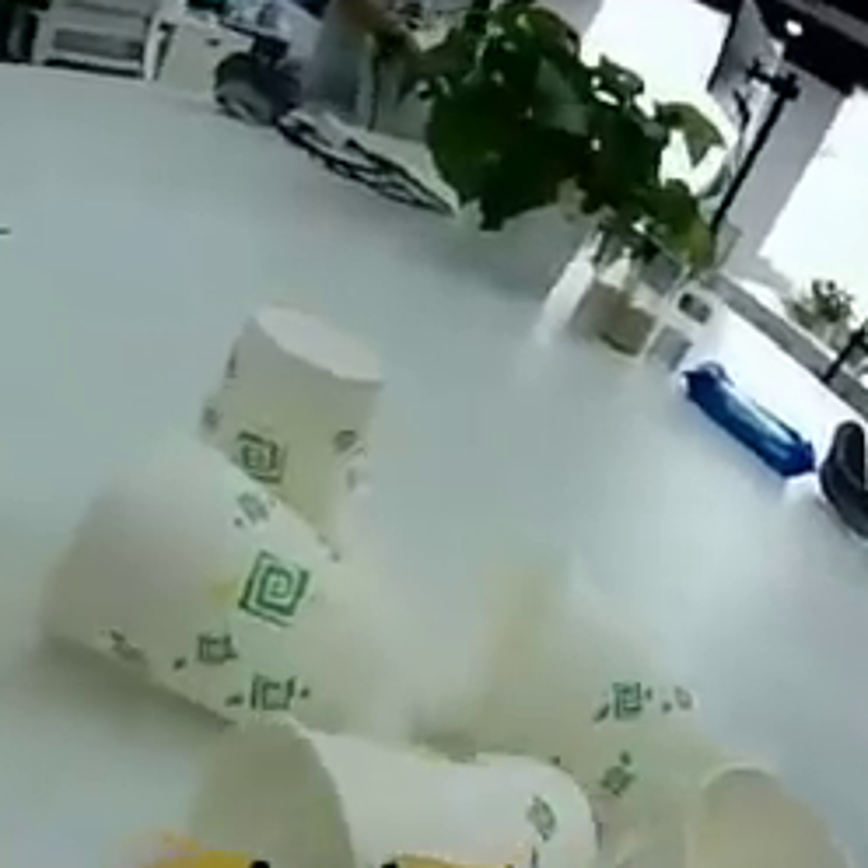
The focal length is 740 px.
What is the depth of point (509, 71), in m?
0.619
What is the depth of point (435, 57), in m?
0.668
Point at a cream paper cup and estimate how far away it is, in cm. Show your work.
Position in the image: (288, 411)
Edges: (221, 381), (366, 449)
Span in the image = √((366 − 221)² + (449 − 381)²) = 160 px
Physical span ≈ 5.3 cm
Distance from the camera = focal length × physical span ÷ span in the image = 740 × 5.3 ÷ 160 = 24.5 cm
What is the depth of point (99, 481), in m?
0.273
